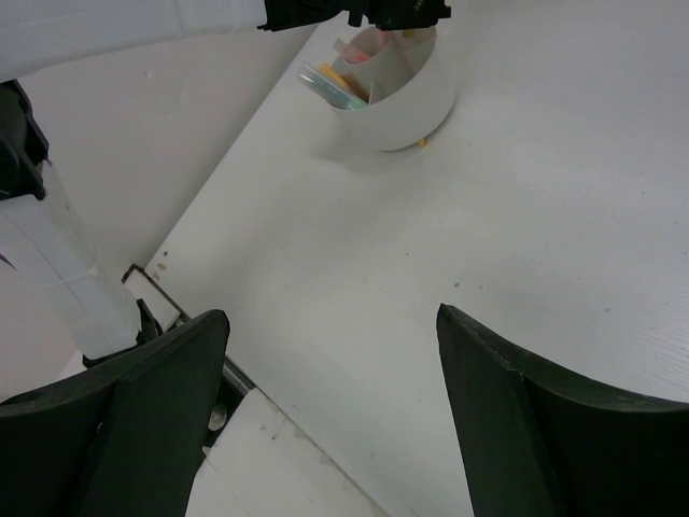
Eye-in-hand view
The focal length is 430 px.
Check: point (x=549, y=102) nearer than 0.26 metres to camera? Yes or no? No
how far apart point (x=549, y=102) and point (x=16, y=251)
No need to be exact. Roughly 52 centimetres
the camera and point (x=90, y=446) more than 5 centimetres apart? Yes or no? Yes
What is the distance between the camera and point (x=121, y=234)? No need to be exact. Roughly 72 centimetres
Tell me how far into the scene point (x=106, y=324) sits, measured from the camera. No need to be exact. Roughly 41 centimetres
